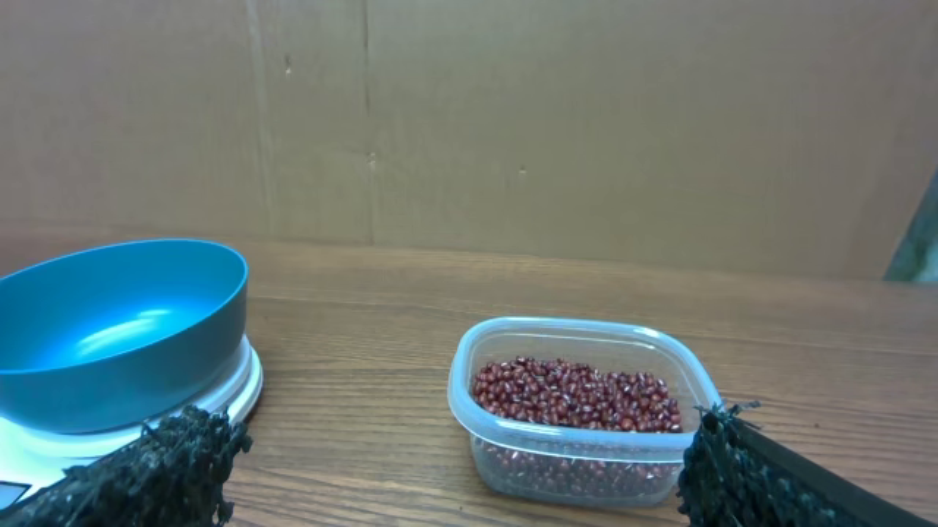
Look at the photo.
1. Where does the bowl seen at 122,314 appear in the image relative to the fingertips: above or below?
Above.
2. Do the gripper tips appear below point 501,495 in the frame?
No.
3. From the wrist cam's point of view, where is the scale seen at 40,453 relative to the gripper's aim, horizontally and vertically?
Left: 9.8 inches, down: 5.7 inches.
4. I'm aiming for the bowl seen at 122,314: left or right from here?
Left.
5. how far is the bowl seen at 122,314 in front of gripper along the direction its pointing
9.8 inches.
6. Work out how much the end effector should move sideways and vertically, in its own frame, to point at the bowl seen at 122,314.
Left: 10.8 inches, down: 4.8 inches.
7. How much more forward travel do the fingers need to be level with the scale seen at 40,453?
5.1 inches.
